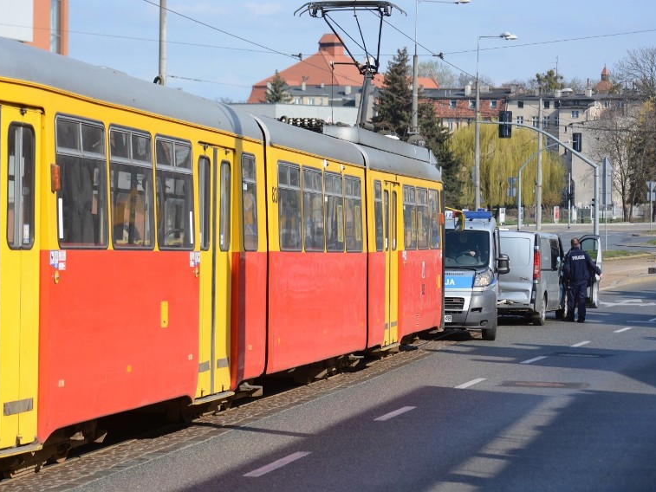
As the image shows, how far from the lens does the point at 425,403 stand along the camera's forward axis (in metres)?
13.9

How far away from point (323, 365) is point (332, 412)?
3.02 m

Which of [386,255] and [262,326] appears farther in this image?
[386,255]

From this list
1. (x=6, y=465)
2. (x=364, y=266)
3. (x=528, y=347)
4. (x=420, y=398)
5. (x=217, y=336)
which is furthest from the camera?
(x=528, y=347)

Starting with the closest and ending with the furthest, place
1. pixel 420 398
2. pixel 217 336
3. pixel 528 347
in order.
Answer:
pixel 217 336 < pixel 420 398 < pixel 528 347

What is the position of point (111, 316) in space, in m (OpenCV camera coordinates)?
(-1.67, 0.54, 9.61)

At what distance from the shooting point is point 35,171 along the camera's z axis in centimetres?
857

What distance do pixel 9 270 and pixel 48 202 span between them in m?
0.62

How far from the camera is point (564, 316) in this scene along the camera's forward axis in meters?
29.1

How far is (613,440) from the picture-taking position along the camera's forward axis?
11.2 metres

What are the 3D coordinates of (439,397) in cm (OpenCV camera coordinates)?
(129, 174, 1443)

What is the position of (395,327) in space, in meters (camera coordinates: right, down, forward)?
(1.01, 1.22, 18.62)

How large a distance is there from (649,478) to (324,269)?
6.38m

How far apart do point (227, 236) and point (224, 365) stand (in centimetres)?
124

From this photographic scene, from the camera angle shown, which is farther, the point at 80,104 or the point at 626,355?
the point at 626,355

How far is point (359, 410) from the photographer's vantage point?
13332 mm

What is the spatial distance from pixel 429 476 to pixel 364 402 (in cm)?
457

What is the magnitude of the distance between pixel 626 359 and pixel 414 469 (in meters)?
10.1

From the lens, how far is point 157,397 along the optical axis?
410 inches

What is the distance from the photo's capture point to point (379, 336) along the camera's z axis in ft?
58.2

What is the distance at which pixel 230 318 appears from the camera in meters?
12.1

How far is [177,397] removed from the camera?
1092cm
